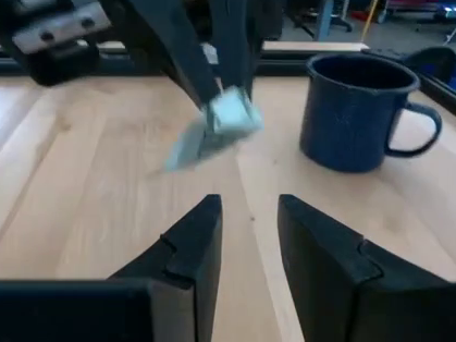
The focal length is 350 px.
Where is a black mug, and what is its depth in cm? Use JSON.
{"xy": [356, 107], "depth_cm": 30.0}
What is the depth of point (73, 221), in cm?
27.0
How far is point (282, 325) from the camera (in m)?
0.207
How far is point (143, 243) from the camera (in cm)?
25.4
